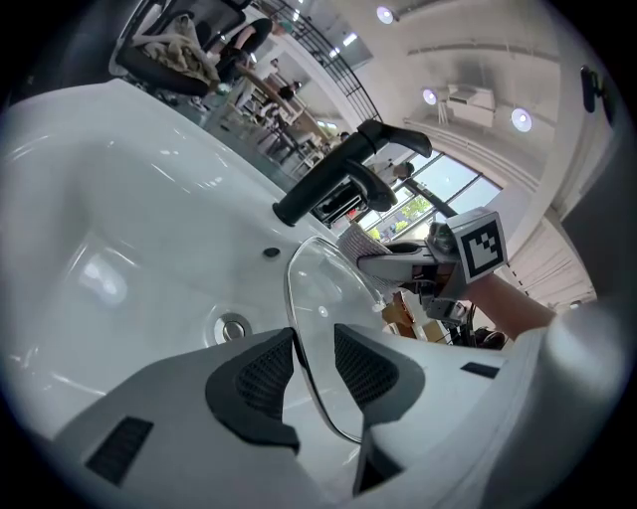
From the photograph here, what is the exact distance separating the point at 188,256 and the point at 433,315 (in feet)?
0.941

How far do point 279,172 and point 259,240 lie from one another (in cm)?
246.3

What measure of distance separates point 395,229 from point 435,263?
4.356 metres

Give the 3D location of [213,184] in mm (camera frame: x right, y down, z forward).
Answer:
(-110, -70, 136)

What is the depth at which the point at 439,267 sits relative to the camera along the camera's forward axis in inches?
5.98

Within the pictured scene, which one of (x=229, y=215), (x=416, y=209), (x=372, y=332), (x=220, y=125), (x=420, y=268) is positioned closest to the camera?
(x=372, y=332)

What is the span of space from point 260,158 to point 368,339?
8.070 feet

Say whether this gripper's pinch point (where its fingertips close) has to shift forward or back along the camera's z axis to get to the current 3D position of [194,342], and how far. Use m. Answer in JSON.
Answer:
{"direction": "back", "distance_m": 0.038}

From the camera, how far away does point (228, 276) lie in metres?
0.105

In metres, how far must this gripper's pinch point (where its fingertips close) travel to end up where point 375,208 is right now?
0.110

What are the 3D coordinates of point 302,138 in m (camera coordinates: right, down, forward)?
(-0.247, -2.003, 2.346)

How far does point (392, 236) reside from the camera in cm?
388.3

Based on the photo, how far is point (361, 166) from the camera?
151 millimetres

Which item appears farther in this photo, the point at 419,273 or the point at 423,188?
the point at 423,188

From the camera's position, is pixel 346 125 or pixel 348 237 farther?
pixel 346 125

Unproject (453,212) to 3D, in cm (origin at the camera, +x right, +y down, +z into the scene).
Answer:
(352.1, -94.7, 298.4)

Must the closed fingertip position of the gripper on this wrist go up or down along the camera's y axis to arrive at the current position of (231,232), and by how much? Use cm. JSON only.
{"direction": "up", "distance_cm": 6.9}

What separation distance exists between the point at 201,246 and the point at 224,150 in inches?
6.29

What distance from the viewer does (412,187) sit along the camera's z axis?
4.019 meters

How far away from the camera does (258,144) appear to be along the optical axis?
87.08 inches

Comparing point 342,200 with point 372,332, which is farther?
point 342,200

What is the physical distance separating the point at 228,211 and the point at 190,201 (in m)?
0.039

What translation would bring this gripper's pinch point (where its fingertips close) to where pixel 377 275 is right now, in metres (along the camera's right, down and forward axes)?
(0.077, -0.017, 0.084)

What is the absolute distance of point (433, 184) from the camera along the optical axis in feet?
11.692

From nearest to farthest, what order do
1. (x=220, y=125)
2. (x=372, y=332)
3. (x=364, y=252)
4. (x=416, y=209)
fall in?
(x=372, y=332)
(x=364, y=252)
(x=220, y=125)
(x=416, y=209)

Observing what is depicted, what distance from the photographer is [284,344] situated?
0.282ft

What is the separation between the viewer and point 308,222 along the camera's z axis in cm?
28.1
